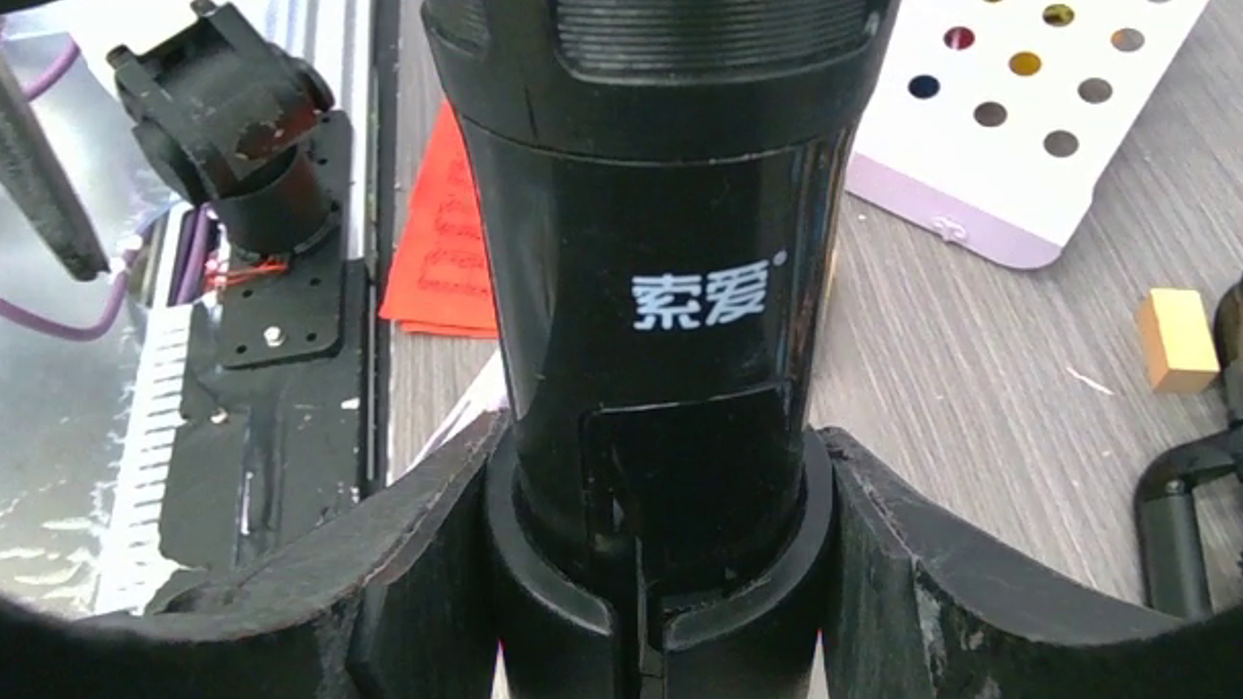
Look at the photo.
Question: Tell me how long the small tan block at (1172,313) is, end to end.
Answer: 0.056 m.

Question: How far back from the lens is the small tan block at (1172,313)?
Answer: 0.459 m.

